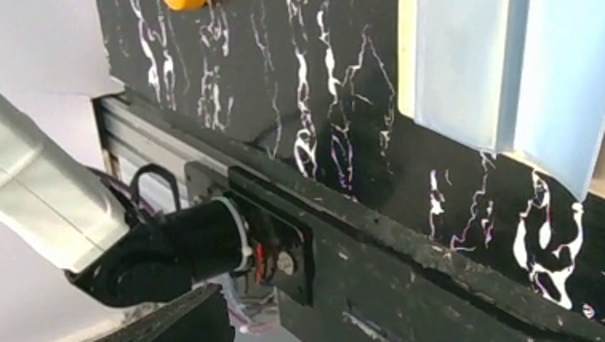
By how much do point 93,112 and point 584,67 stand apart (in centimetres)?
67.4

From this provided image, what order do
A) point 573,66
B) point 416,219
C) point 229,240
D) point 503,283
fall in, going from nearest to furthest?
point 573,66 → point 503,283 → point 416,219 → point 229,240

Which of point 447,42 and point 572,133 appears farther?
point 447,42

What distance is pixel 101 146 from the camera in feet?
2.859

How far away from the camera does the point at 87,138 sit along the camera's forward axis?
857 mm

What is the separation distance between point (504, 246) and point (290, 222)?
0.717 ft

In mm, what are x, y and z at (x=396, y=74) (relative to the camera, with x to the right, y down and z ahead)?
(54, -55, 394)

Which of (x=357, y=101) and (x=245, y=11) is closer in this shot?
(x=357, y=101)

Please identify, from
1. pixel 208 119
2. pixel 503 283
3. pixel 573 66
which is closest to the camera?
pixel 573 66

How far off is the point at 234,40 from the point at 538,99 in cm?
29.8

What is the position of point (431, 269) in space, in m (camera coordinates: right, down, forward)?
(0.079, 0.060, 0.418)

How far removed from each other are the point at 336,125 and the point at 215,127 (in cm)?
18.4

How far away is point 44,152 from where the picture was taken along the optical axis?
46.1 cm

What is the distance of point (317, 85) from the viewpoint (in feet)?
1.524

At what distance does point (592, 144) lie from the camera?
26.5cm

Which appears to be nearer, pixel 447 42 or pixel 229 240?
pixel 447 42

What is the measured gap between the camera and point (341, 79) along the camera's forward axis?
1.442ft

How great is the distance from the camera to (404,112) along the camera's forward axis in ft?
1.264

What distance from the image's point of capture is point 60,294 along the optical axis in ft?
2.908

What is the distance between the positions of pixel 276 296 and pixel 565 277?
324 mm

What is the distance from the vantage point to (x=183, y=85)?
2.124 ft

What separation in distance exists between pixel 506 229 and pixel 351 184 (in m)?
0.136

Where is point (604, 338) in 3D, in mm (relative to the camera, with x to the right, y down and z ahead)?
(146, 81, 313)
